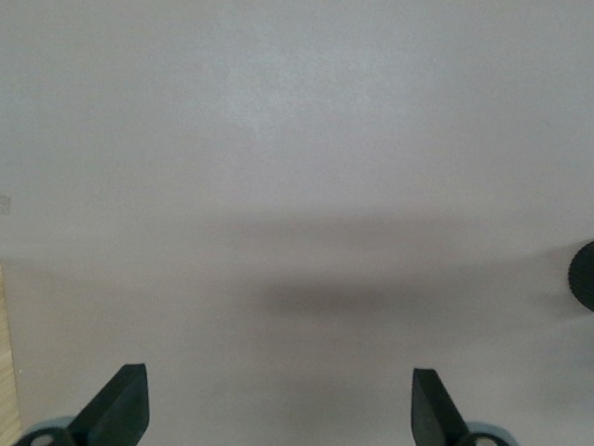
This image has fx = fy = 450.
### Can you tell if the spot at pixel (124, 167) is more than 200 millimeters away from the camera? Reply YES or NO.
YES

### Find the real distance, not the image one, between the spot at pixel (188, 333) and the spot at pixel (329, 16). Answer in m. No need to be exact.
Close to 0.41 meters.

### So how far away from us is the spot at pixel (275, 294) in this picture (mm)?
Around 552 millimeters.

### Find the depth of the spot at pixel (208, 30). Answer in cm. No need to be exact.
About 50 centimeters from the camera.

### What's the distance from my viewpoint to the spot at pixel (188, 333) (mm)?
The depth is 567 millimeters.

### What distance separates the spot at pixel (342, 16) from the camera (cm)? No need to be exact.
The spot at pixel (342, 16) sits about 49 centimeters away.

